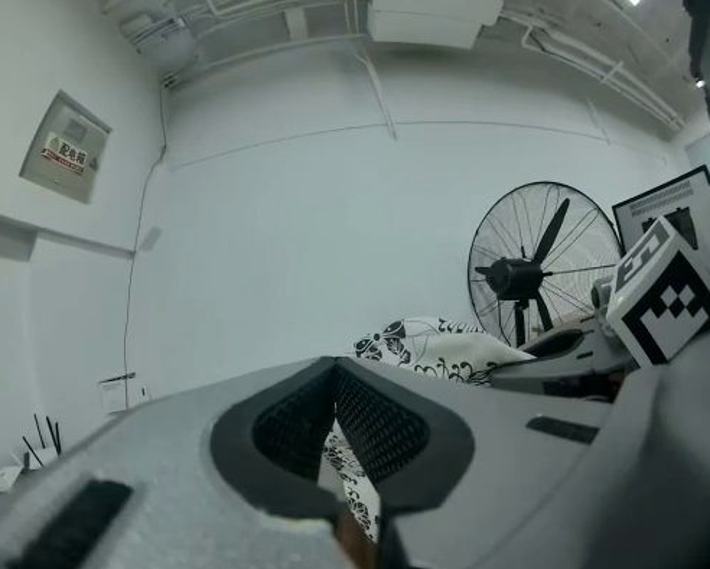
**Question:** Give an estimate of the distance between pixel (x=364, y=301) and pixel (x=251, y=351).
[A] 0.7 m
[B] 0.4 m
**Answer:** A

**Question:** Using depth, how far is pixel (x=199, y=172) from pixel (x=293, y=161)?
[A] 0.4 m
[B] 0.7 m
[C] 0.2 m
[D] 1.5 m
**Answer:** B

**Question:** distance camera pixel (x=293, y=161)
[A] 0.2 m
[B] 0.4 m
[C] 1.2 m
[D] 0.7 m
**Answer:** C

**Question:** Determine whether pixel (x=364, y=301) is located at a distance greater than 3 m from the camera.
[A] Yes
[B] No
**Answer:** B

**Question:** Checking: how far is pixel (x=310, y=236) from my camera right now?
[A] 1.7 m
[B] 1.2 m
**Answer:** B

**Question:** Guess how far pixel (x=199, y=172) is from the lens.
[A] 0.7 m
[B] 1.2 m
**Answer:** B

